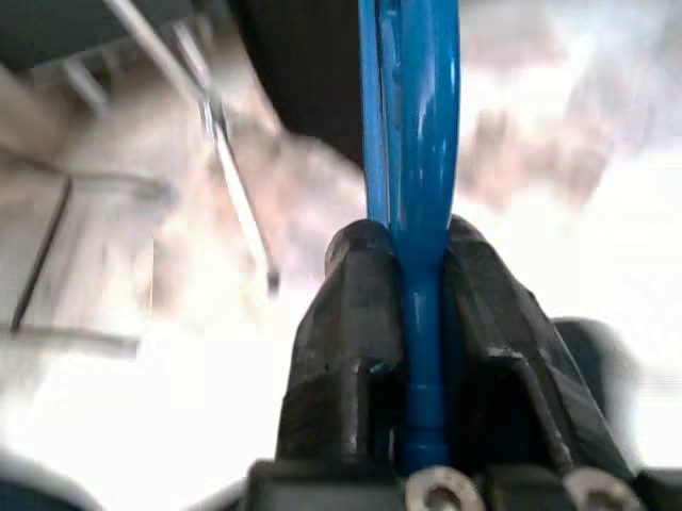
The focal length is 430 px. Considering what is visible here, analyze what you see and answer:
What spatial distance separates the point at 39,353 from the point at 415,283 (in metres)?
1.228

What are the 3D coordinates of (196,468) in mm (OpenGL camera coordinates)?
(-268, -414, -800)

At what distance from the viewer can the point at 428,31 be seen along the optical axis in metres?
0.064

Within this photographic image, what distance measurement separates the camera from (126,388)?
92.0cm

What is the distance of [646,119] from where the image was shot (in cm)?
98.6

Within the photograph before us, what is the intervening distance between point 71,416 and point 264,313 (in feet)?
1.518

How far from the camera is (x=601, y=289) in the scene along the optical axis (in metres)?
0.807

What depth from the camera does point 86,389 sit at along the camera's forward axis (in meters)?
0.940

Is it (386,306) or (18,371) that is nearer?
(386,306)

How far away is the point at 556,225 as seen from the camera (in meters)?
0.897

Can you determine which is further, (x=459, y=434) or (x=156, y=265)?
(x=156, y=265)

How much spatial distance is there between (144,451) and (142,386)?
0.439 ft

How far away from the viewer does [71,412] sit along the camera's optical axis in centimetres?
91.5

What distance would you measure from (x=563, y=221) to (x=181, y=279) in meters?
0.878

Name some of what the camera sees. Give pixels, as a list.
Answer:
- blue hanger (416, 128)

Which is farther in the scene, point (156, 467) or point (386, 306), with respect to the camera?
point (156, 467)

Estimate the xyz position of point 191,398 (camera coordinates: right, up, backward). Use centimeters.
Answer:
(-30.3, -30.7, -87.4)

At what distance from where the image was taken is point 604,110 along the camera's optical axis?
103.0 centimetres
